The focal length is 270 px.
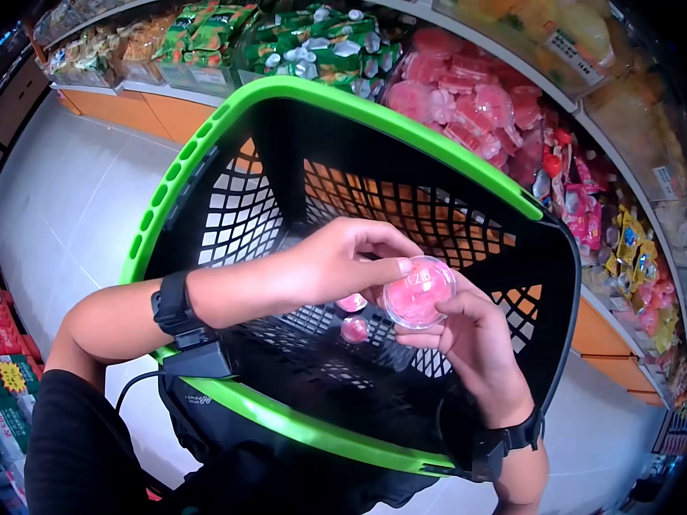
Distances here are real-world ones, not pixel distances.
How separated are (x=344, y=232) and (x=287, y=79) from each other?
0.729 ft

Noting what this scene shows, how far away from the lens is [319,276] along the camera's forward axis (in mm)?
188

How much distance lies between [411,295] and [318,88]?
10.33 inches

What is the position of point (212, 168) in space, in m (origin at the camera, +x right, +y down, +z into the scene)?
(-0.171, -0.118, 0.303)

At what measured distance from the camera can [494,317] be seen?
0.615 ft

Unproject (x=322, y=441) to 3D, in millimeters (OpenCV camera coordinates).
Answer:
(-18, 175, 205)

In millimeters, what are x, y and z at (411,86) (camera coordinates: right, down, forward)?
(98, -240, 306)

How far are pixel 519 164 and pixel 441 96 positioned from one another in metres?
0.170

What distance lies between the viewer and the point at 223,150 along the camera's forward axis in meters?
0.306

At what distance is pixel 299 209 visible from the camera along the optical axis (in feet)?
1.918

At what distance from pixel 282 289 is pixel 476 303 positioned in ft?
0.516

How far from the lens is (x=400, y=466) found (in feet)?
0.678

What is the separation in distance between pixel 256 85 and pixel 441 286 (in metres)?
0.317

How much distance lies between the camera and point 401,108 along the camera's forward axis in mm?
328

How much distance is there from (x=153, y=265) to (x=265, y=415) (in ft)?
0.697

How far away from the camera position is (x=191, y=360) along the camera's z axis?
0.589 feet

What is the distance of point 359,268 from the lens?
0.199 metres

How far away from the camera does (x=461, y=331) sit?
0.777ft
